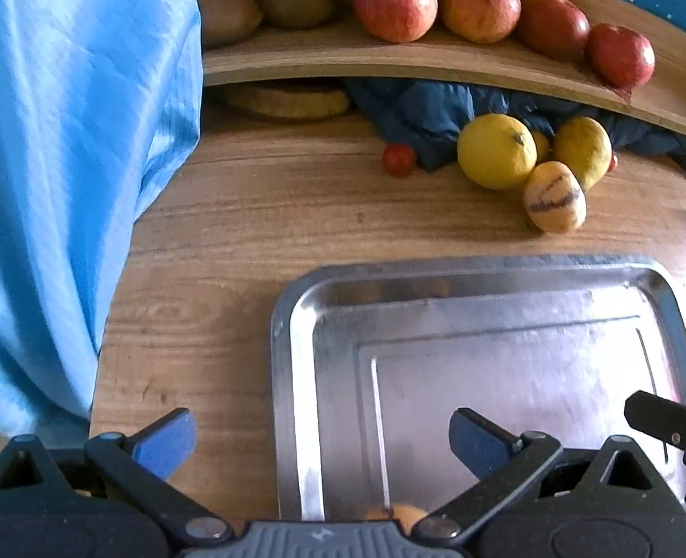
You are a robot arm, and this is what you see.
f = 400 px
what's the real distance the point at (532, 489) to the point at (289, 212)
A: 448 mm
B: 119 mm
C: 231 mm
C
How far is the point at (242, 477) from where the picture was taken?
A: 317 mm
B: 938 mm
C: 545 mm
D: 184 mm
D
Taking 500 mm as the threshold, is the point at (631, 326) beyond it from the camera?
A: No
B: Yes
A
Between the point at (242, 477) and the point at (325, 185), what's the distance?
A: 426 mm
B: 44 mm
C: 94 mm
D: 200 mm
D
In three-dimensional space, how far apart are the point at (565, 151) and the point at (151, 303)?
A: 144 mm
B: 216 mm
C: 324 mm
C
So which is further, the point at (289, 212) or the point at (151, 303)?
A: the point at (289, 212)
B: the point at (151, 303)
A
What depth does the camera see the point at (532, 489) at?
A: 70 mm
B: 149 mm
A
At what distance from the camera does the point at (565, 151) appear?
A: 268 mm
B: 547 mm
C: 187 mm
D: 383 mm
A
